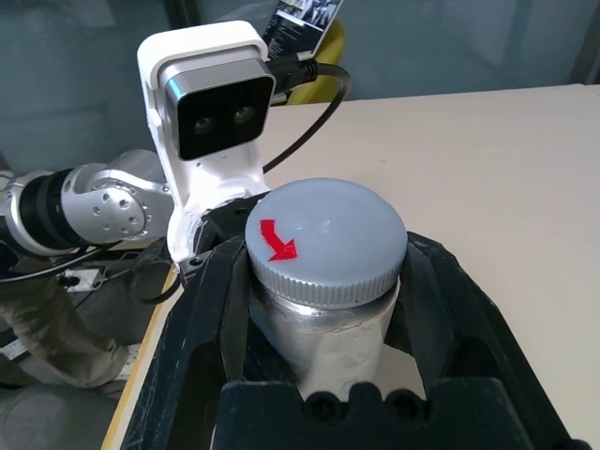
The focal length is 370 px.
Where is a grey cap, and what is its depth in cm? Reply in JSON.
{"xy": [325, 241], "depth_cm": 11.4}
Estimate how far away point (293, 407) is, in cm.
6.2
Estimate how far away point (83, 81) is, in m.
1.06
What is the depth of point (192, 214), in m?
0.19
